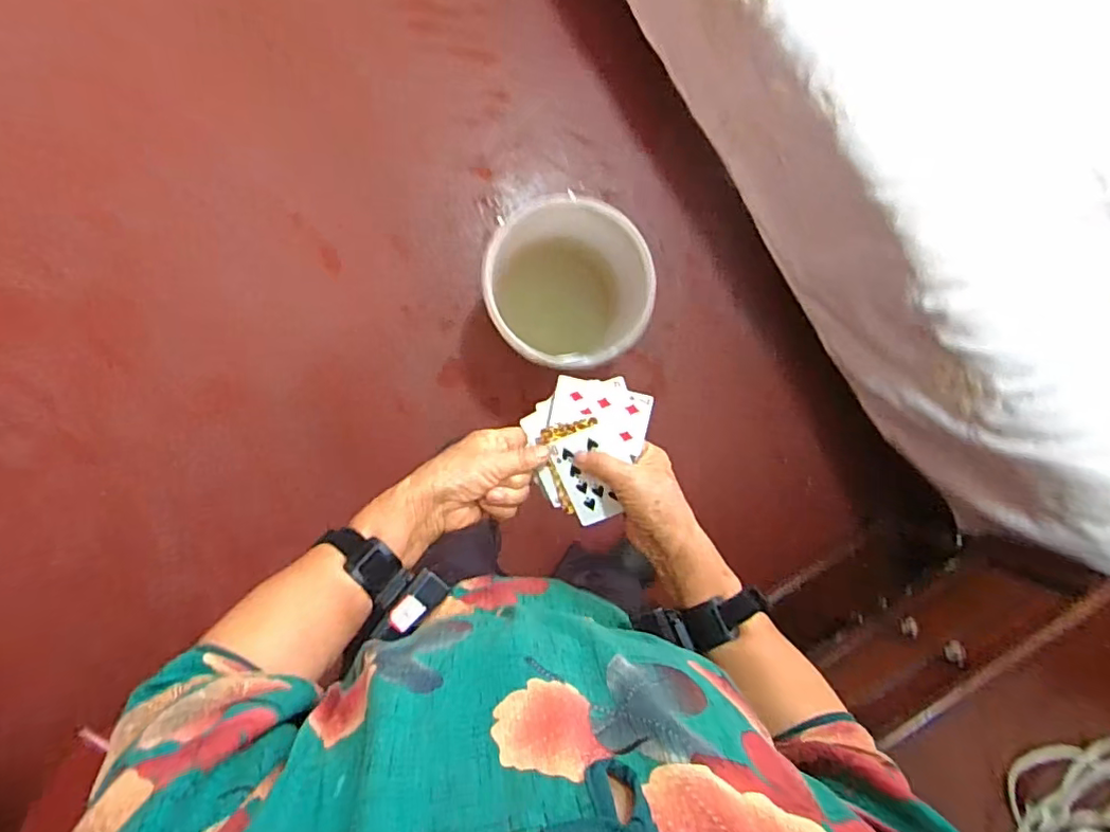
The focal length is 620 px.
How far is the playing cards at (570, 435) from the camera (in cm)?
56.6
